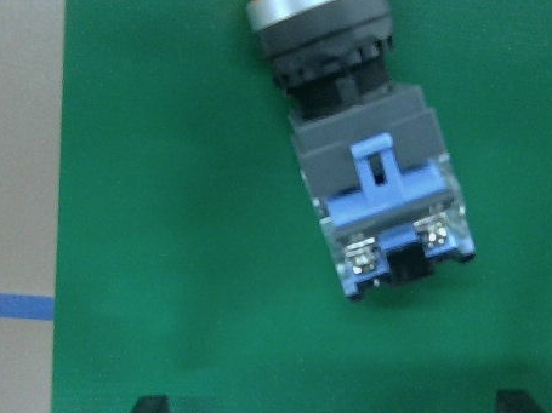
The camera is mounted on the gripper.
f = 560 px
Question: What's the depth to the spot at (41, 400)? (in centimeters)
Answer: Around 23.6 centimeters.

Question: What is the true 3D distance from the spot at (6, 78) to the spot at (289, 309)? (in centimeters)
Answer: Around 14.4 centimeters.

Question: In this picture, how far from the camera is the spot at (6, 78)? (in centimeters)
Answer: Around 21.4 centimeters.

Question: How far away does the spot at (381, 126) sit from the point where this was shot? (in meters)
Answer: Around 0.118 meters.

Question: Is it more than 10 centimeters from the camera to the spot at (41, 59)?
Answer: Yes.

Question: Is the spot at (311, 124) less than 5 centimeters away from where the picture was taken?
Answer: No.

